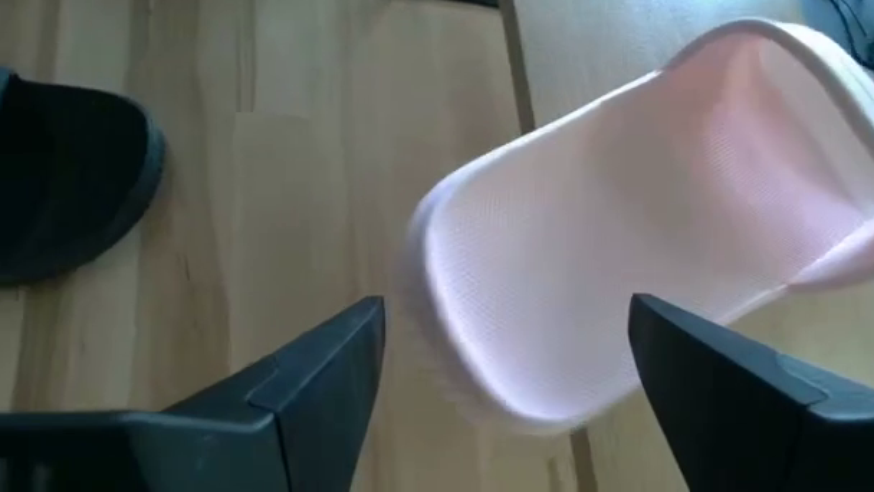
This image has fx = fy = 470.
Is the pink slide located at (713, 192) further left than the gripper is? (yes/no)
No.
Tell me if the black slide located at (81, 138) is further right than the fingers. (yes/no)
No.
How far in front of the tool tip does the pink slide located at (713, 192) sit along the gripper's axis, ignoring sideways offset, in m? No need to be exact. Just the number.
0.08
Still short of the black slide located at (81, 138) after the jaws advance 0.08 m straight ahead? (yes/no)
Yes.
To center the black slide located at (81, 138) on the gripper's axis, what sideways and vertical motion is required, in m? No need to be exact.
left: 0.20, up: 0.02
